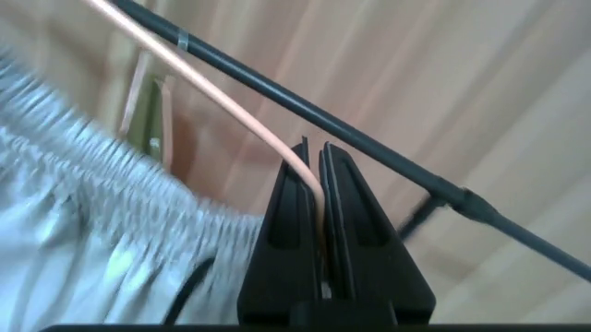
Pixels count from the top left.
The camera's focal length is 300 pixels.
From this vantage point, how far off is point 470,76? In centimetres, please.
52.1 centimetres
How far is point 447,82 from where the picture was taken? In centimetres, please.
52.9 centimetres
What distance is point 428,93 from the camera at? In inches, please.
21.3 inches
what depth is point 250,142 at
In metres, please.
0.678 metres
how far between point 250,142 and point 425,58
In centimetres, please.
38.6 centimetres
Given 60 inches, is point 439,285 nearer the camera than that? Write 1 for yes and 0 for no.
1
